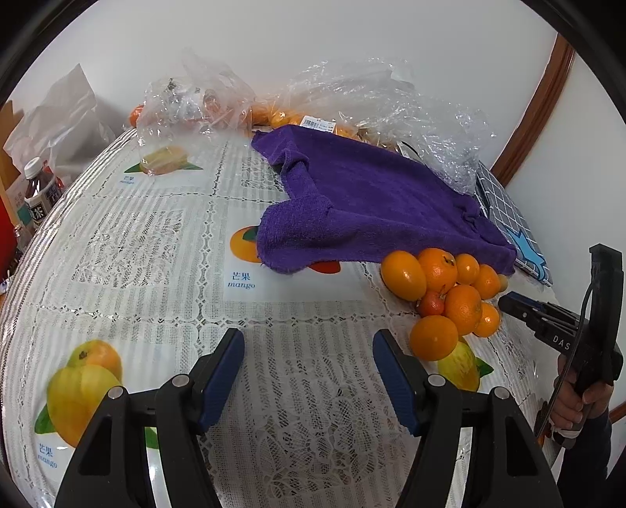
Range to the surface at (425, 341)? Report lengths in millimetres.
136 mm
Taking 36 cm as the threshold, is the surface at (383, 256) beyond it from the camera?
nope
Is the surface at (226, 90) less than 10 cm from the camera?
nope
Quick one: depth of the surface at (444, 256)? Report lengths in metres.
0.178 m
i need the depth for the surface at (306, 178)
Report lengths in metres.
0.187 m
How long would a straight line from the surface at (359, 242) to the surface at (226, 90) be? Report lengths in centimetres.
29.6 cm
